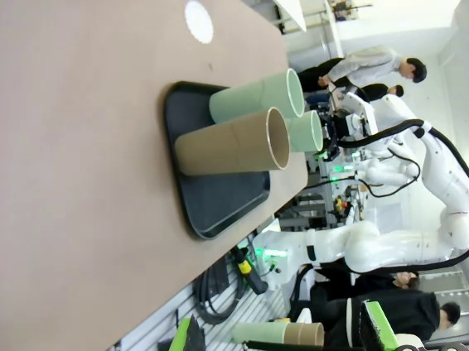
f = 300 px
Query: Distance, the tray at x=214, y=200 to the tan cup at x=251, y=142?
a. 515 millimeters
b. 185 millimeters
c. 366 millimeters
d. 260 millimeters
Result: b
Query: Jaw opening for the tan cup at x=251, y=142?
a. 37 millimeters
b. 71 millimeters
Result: b
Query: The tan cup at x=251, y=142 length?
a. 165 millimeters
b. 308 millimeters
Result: a
